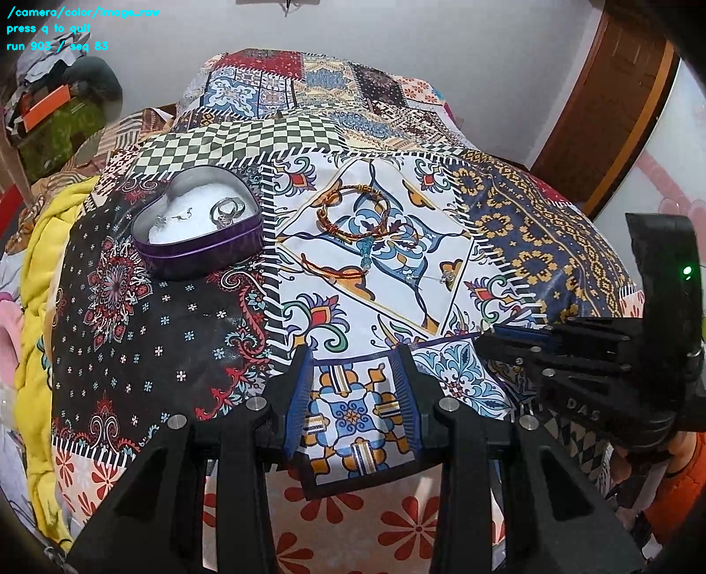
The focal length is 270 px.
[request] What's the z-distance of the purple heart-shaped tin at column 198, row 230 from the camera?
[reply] 0.161 m
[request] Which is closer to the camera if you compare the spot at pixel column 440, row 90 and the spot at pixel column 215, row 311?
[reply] the spot at pixel column 215, row 311
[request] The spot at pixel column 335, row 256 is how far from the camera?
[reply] 0.200 m
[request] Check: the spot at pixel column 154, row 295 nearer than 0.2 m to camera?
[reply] yes
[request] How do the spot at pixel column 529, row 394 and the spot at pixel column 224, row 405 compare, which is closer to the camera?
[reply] the spot at pixel column 224, row 405
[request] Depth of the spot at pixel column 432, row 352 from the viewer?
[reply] 0.164 m
